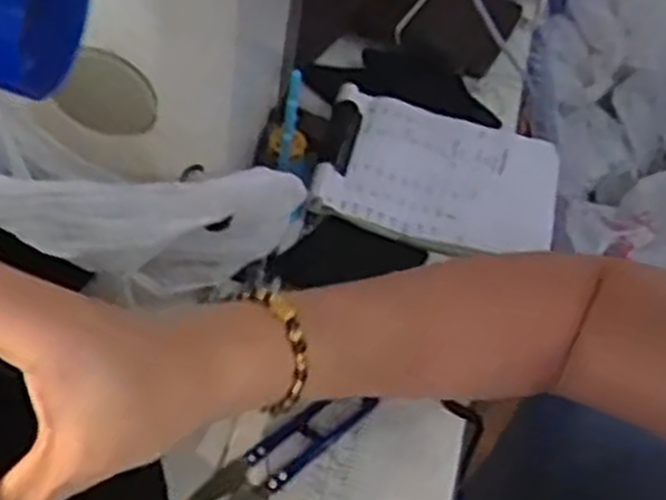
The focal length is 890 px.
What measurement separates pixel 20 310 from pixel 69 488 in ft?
0.183

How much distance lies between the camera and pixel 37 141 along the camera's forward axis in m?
0.401

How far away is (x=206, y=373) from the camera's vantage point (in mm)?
311

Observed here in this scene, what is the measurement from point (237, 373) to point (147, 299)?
0.140 meters

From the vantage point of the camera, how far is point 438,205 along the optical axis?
52.4 cm

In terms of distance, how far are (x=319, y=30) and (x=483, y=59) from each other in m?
0.117

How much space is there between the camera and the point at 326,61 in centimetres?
61.6

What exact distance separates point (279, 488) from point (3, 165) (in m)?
0.195

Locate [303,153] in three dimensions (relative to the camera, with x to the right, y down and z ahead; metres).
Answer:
(-0.017, -0.058, 0.533)

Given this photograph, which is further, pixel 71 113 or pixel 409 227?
pixel 409 227

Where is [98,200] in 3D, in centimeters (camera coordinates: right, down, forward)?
(-9.9, -2.1, 37.3)

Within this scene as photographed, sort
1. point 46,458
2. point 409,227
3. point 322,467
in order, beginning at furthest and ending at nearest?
1. point 409,227
2. point 322,467
3. point 46,458

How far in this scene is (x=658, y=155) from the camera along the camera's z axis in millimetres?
987

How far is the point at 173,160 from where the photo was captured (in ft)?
1.396

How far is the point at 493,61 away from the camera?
1.936 feet

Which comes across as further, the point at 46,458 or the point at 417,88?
the point at 417,88

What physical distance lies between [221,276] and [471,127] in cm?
19.6

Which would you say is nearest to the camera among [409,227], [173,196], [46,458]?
[46,458]

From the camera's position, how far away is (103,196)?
0.373 metres

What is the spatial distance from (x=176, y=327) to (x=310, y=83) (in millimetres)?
311

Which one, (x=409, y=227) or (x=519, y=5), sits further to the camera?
(x=519, y=5)

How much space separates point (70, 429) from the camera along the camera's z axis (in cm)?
26.8

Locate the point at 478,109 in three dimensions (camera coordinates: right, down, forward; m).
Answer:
(0.093, -0.090, 0.571)
